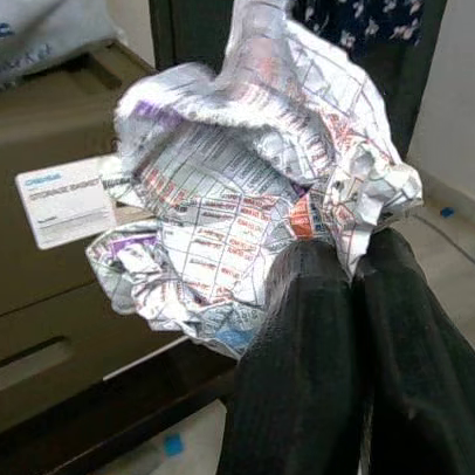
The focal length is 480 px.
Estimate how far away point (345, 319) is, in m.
0.07
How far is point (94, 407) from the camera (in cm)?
39.3
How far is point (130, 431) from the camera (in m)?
0.42
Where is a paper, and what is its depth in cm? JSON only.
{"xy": [68, 205], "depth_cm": 29.8}
